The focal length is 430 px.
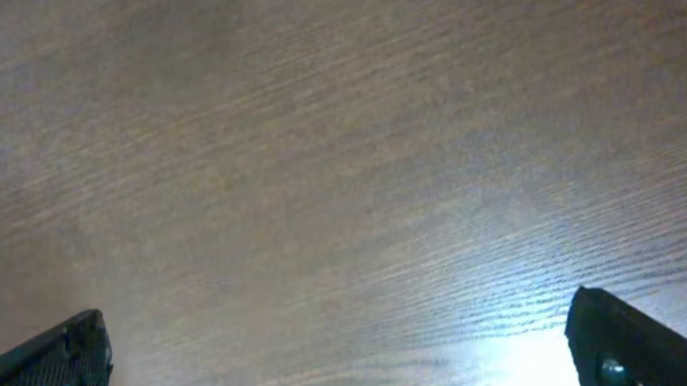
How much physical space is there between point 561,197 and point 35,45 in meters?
0.336

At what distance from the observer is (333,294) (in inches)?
10.81

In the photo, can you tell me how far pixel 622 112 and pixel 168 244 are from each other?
287mm

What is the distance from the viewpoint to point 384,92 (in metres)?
0.258

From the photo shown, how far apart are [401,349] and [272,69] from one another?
19.2 centimetres

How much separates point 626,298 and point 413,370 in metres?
0.138

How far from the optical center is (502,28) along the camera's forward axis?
0.254m

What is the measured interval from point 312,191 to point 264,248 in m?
0.047

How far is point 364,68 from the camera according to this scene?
0.841 feet

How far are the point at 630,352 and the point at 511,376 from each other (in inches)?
9.15

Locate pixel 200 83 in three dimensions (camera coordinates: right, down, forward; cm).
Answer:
(-8.8, -6.7, 25.6)

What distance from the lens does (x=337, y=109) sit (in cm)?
25.9

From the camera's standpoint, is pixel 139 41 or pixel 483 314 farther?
pixel 483 314

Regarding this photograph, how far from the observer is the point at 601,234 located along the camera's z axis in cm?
27.1

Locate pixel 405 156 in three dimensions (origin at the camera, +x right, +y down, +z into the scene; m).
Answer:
(0.037, -0.022, 0.263)

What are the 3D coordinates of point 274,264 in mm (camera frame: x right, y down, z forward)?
(-43, 45, 272)

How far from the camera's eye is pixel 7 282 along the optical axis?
0.892 ft

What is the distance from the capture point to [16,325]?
0.905 ft

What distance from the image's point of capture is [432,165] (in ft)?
0.867

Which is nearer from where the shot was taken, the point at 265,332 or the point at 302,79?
the point at 302,79
